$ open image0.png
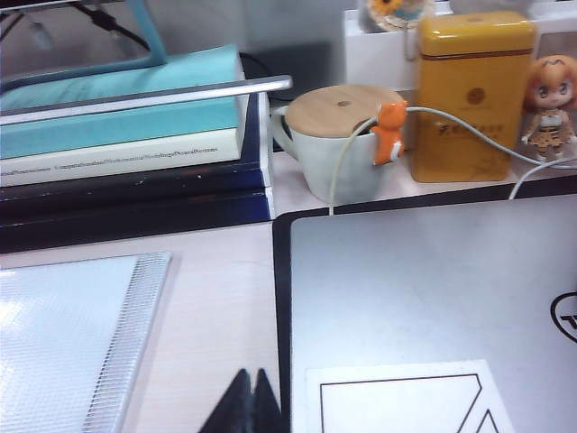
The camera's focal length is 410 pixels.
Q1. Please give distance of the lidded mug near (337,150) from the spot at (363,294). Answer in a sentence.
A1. The real-world distance between the lidded mug near (337,150) and the spot at (363,294) is approximately 12.8 cm.

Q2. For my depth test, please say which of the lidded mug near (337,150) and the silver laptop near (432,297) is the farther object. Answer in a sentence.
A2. Measured from the camera, the farther of the lidded mug near (337,150) and the silver laptop near (432,297) is the lidded mug.

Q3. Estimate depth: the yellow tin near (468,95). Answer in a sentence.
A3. The range from the camera to the yellow tin near (468,95) is 33.8 cm.

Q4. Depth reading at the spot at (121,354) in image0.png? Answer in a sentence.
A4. The scene depth at the spot at (121,354) in image0.png is 26.3 cm.

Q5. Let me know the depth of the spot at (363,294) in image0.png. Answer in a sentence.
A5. The camera sees the spot at (363,294) in image0.png at a depth of 25.0 cm.

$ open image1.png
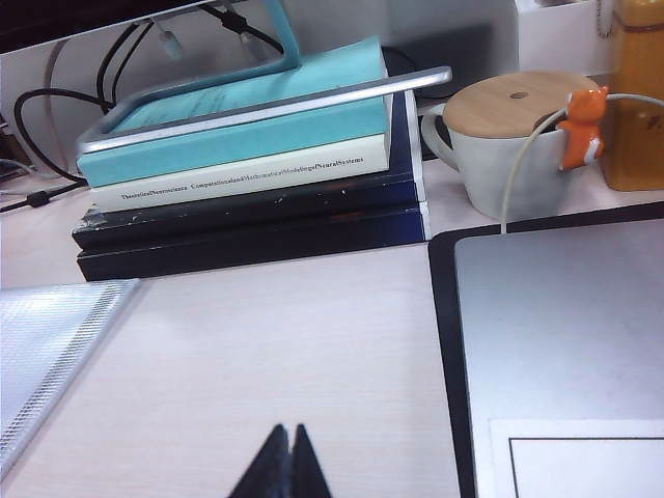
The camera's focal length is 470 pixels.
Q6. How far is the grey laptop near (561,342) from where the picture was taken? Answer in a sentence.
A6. The estimated depth of the grey laptop near (561,342) from the camera is 22.5 cm.

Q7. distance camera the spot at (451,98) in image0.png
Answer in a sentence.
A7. The spot at (451,98) in image0.png sits 34.2 cm from the camera.

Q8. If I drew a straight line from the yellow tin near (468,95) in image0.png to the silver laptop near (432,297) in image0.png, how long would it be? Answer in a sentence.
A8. Going straight from the yellow tin near (468,95) in image0.png to the silver laptop near (432,297) in image0.png covers 18.6 cm.

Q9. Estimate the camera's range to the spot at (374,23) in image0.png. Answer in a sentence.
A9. Relative to the camera, the spot at (374,23) in image0.png sits at a depth of 38.6 cm.

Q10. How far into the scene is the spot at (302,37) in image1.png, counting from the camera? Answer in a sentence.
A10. The depth of the spot at (302,37) in image1.png is 54.7 cm.

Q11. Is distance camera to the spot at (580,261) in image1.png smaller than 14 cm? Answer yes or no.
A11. no

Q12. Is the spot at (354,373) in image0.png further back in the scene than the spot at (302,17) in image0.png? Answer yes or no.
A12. no

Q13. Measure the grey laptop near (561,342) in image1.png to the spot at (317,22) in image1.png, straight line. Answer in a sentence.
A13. From the grey laptop near (561,342) in image1.png to the spot at (317,22) in image1.png it is 45.2 cm.

